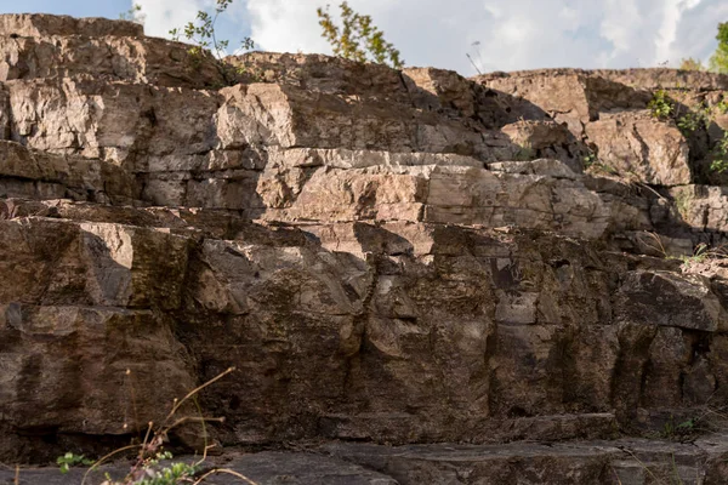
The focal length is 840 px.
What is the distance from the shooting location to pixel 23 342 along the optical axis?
4410mm

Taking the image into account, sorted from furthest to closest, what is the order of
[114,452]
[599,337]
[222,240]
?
[599,337]
[222,240]
[114,452]

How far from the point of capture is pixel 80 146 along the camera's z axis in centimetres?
884

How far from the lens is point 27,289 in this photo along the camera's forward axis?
15.0ft

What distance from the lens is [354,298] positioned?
222 inches

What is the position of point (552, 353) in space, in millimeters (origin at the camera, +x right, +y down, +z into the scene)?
(1372, 808, 6145)

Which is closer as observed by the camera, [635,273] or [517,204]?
[635,273]

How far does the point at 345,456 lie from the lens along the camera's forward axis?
4.97m

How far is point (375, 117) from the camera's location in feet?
31.4

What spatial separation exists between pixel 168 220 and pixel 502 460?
273 cm

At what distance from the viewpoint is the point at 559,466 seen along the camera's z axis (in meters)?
5.28

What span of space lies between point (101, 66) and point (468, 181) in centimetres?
486

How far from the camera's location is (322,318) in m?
5.41

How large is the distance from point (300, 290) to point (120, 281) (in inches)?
46.3

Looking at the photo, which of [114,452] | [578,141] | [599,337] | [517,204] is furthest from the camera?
[578,141]

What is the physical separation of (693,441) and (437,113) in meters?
6.13

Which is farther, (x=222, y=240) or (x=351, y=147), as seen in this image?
(x=351, y=147)

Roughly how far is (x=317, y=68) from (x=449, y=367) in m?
6.76

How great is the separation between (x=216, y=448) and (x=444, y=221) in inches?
142

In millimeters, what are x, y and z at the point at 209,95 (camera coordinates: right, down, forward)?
(-1701, -1621, 9289)

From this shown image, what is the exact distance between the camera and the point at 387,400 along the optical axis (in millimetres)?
5578

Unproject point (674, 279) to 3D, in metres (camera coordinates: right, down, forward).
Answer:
(2.58, 0.31, 7.02)

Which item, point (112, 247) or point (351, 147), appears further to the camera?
point (351, 147)
